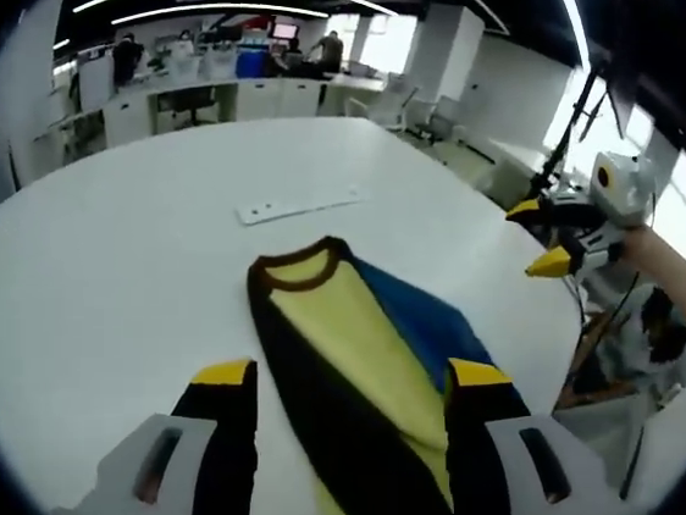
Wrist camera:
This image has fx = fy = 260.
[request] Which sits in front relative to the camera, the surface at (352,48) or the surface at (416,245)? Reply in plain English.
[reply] Comparing the surface at (352,48) with the surface at (416,245), the nearer to the camera is the surface at (416,245).
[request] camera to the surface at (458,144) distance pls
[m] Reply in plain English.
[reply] The camera sees the surface at (458,144) at a depth of 4.37 m.
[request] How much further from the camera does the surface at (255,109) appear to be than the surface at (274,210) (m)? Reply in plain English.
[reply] The difference in camera distance, the surface at (255,109) minus the surface at (274,210), is 1.42 m.
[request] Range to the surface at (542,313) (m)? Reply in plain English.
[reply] From the lens, the surface at (542,313) is about 0.42 m away.
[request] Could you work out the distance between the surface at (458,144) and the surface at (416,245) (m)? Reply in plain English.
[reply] The straight-line distance between the surface at (458,144) and the surface at (416,245) is 4.94 m.
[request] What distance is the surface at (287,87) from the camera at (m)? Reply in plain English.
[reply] The distance from the camera to the surface at (287,87) is 1.90 m.
